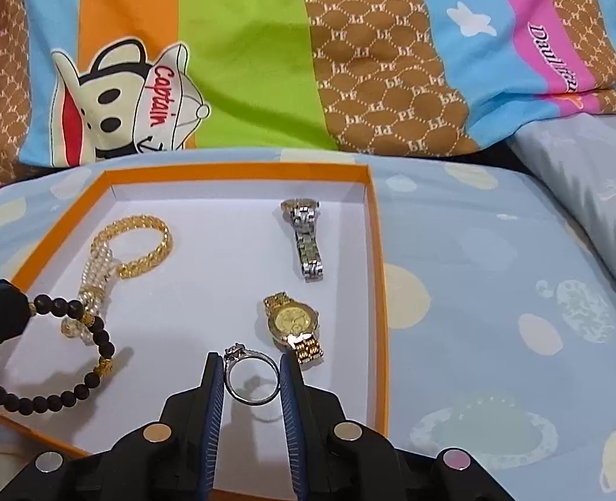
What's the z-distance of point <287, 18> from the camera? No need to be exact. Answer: 33 cm.
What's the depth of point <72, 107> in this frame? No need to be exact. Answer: 35 cm.
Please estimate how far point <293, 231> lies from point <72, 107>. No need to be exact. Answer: 34 cm.
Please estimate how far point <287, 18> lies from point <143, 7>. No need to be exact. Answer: 17 cm.
